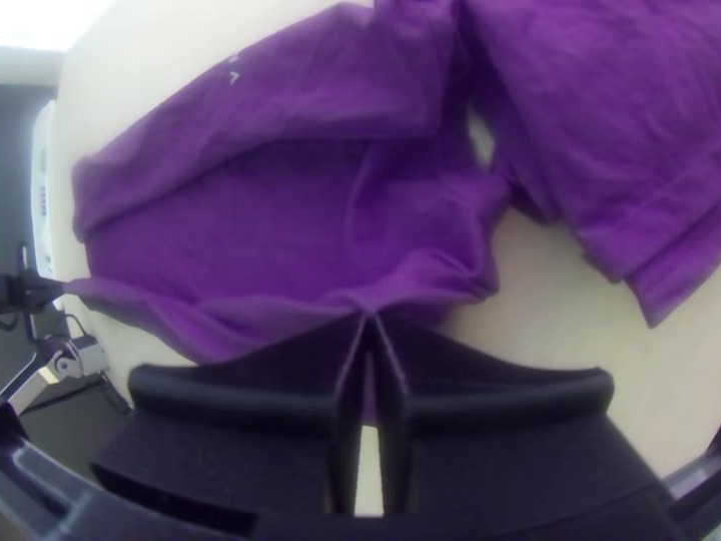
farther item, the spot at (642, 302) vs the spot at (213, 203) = The spot at (213, 203).
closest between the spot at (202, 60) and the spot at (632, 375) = The spot at (632, 375).
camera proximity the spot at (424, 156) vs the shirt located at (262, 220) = The spot at (424, 156).
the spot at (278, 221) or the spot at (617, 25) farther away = The spot at (278, 221).
